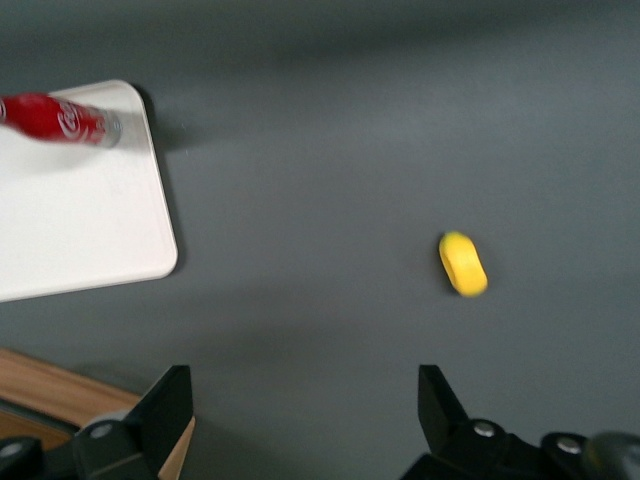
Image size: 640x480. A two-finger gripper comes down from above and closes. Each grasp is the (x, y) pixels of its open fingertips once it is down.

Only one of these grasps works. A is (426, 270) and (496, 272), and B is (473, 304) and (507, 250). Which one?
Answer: A

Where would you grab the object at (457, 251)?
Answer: [[436, 271], [480, 254]]

